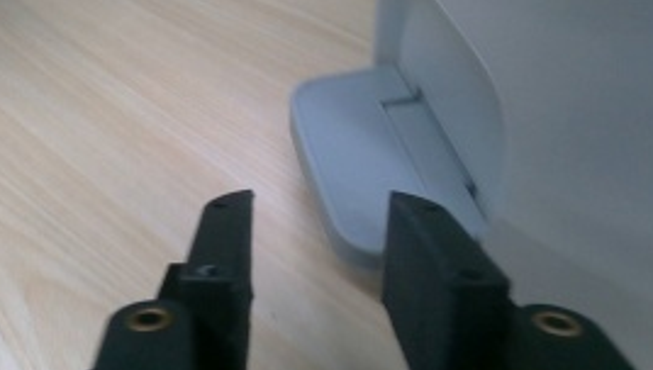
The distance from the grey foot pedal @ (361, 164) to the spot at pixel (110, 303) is 8.4cm.
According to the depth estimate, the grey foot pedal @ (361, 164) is 14.9cm from the camera.
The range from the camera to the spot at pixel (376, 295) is 15.6cm.
